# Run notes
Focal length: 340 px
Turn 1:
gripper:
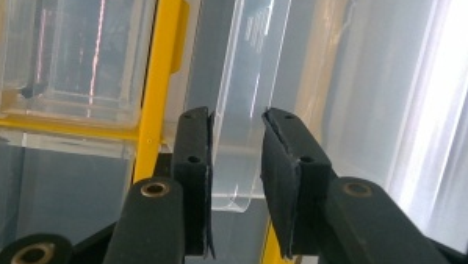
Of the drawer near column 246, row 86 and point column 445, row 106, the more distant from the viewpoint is point column 445, row 106.
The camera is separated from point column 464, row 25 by 5.9 inches.
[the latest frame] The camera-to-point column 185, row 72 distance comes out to 7.6 inches.
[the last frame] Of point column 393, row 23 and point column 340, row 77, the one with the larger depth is point column 340, row 77.
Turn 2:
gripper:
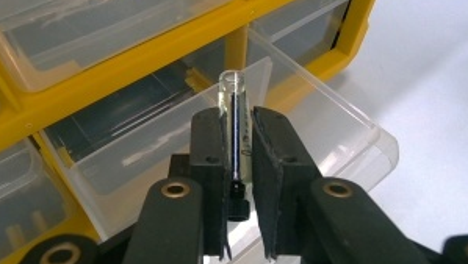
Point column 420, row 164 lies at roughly 10.6 inches from the camera.
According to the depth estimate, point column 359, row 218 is 2.6 inches from the camera.
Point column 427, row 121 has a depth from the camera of 11.6 inches.
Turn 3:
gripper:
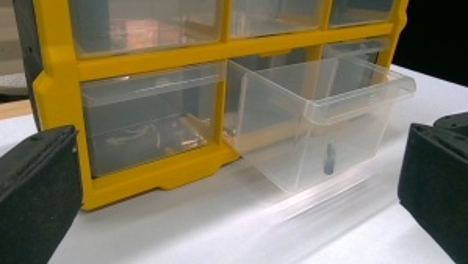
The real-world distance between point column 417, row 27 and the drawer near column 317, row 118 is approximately 42.4 inches.
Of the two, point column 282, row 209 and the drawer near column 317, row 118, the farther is point column 282, row 209.
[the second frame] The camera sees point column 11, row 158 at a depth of 5.1 inches.
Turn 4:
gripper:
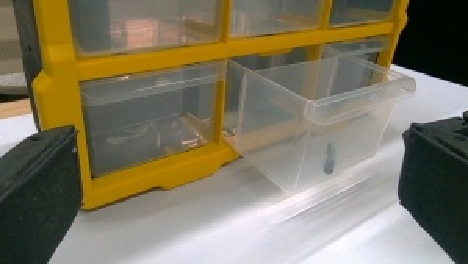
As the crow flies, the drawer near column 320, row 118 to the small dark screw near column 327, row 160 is 2.5 inches.
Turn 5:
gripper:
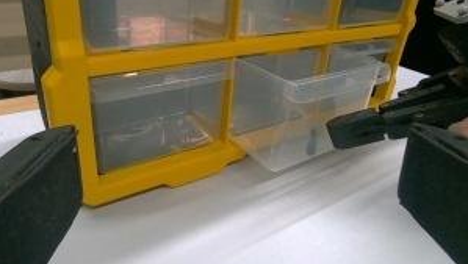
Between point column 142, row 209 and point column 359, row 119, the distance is 7.3 inches.
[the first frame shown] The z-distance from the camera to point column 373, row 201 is 2.7 inches.
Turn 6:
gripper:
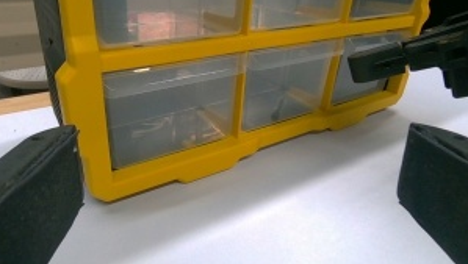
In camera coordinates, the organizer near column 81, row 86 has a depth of 7.9 inches.
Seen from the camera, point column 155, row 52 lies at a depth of 8.8 inches.
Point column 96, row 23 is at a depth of 7.8 inches.
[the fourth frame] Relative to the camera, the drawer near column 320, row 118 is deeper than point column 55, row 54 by 1.3 inches.
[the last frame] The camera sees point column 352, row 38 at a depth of 13.8 inches.
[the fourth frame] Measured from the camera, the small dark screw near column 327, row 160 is 10.9 inches away.
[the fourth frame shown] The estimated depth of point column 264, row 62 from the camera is 12.1 inches.
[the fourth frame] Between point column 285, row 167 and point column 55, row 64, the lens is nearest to point column 55, row 64.
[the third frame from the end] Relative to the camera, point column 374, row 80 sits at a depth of 12.0 inches.
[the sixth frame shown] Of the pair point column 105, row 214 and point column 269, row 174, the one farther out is point column 269, row 174.
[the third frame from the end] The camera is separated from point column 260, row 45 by 11.5 inches.
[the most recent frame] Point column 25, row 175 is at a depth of 2.6 inches.
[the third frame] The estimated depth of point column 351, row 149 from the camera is 11.4 inches.
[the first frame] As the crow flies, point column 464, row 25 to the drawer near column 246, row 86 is 4.5 inches.
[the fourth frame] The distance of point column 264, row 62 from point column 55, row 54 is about 7.0 inches.
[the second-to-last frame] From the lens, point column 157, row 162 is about 11.0 inches away.
